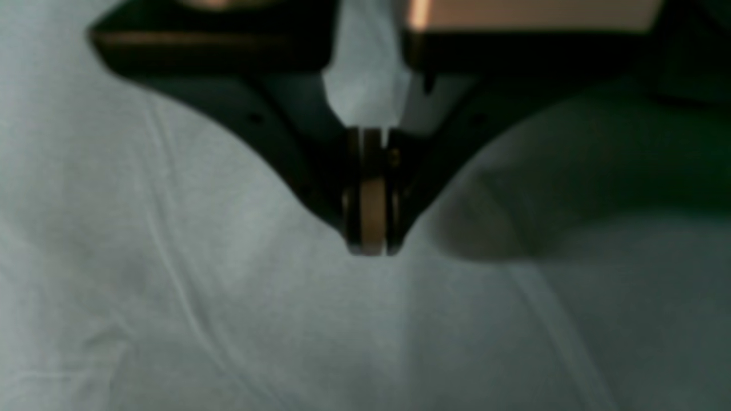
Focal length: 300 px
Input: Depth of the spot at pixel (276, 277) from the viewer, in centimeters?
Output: Roughly 15.6 centimeters.
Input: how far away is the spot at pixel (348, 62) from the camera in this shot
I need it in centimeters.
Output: Roughly 14.8 centimeters.
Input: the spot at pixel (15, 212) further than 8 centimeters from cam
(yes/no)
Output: Yes.
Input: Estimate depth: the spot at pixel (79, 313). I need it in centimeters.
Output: Roughly 17.0 centimeters.
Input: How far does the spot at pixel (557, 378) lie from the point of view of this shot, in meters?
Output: Roughly 0.141 meters.
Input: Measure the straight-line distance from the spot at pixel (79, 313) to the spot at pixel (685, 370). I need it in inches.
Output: Roughly 12.1 inches.
